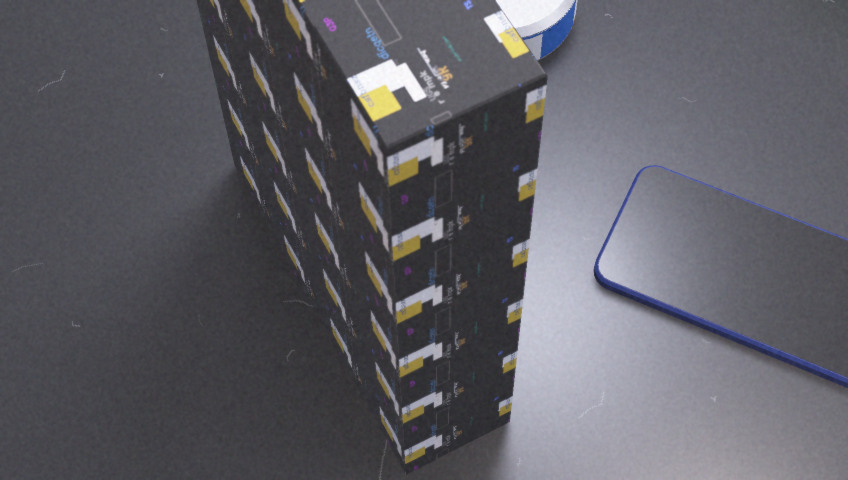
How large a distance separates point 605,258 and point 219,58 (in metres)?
0.220

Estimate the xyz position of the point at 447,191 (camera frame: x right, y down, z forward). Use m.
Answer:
(0.008, -0.016, 0.511)

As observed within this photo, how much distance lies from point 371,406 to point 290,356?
53mm

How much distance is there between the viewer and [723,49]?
845mm

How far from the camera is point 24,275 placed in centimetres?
78.2

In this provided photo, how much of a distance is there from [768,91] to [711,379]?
0.574 ft

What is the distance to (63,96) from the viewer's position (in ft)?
2.736

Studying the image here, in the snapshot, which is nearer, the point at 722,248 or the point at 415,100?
the point at 415,100

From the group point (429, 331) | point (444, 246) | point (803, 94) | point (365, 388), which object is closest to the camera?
point (444, 246)

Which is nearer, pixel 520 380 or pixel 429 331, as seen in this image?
pixel 429 331

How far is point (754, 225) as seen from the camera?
0.783 m

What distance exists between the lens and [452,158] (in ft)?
1.621

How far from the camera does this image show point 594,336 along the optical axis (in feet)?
2.504

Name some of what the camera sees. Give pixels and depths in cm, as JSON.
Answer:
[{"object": "box", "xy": [394, 191], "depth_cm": 49.3}]

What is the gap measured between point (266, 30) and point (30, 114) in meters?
0.307

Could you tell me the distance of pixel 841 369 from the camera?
74.5cm

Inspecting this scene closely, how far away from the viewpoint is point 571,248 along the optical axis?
0.787 metres

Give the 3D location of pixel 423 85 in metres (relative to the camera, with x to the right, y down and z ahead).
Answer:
(0.000, -0.048, 0.478)
